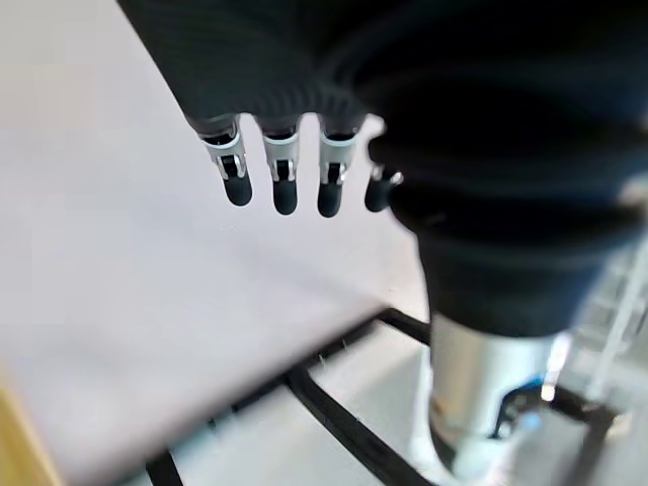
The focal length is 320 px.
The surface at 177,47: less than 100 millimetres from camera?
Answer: yes
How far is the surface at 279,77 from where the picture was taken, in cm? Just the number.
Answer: 6.7
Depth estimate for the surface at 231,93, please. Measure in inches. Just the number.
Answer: 2.9
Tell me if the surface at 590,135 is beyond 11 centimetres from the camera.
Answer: no
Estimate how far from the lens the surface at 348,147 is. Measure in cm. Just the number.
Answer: 12.2
